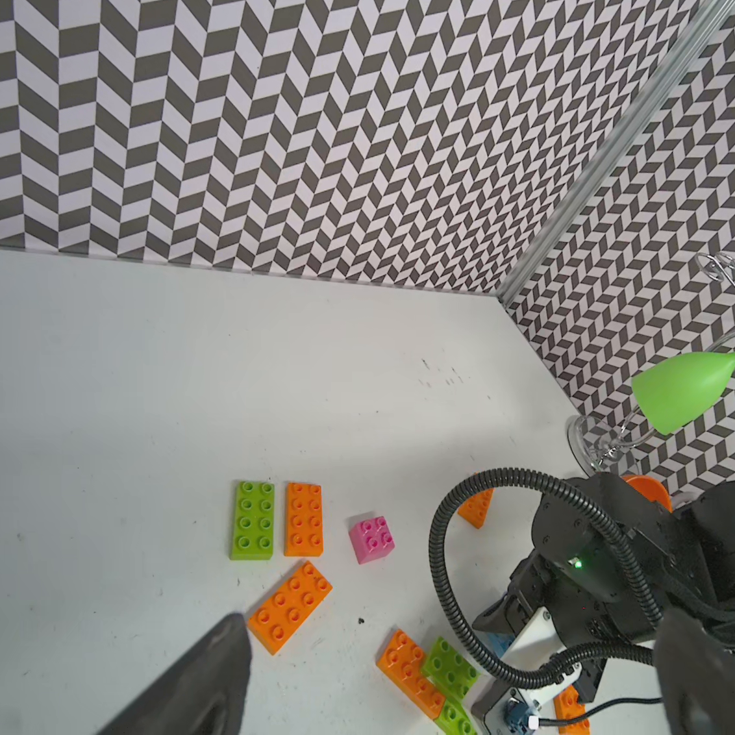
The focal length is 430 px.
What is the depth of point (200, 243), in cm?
54.4
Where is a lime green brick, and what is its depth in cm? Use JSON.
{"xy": [253, 503], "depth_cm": 38.5}
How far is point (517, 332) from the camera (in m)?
0.89
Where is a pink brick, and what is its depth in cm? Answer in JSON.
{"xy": [370, 533], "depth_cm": 41.8}
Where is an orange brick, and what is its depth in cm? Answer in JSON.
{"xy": [400, 663], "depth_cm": 37.2}
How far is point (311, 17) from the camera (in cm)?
43.2
